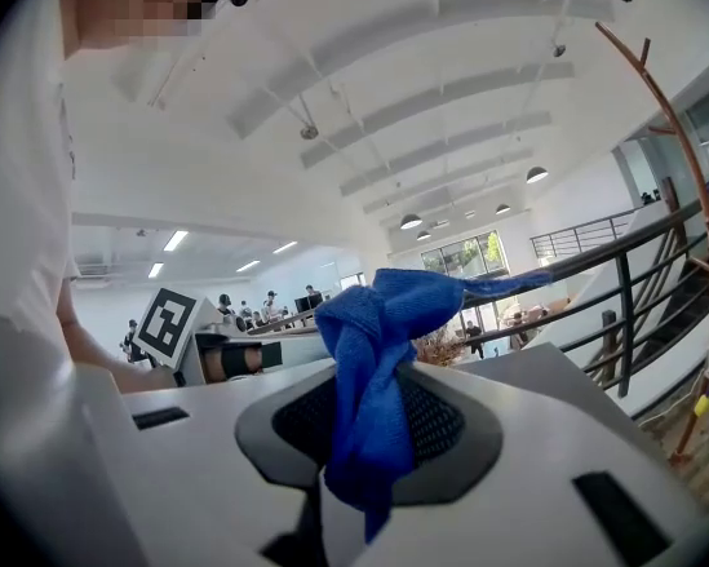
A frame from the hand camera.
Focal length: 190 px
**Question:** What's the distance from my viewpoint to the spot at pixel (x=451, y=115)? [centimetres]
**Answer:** 257cm

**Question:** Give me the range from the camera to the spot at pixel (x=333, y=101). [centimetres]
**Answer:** 207cm

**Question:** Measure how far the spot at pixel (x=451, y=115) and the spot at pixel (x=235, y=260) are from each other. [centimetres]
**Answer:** 738cm

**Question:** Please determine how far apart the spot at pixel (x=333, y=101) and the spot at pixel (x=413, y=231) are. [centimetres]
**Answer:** 542cm

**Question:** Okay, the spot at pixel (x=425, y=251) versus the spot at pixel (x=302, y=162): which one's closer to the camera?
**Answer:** the spot at pixel (x=302, y=162)

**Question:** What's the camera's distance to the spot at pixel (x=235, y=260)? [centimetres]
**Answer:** 635cm

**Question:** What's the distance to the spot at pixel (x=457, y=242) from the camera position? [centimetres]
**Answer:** 641cm

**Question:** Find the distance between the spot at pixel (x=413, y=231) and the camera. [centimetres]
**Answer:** 683cm

